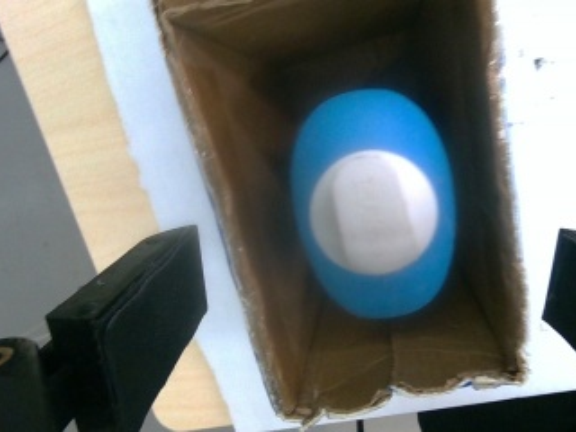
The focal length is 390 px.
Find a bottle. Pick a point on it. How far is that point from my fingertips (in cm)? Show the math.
Where the fingertips would meet: pixel (368, 242), depth ~ 11.4 cm
Bottle: pixel (371, 202), depth ~ 9.4 cm
Forward = object depth - fingertip depth = 9.4 - 11.4 = -2.0 cm
Right of the fingertips ~ -0.1 cm
Down from the fingertips ~ -1.1 cm
Distance = sqrt(forward**2 + right**2 + down**2) = sqrt((-2.0)**2 + (-0.1)**2 + (-1.1)**2) = 2.3 cm
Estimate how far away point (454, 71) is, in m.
0.15
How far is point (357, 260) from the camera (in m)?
0.10
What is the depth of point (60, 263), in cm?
107.7
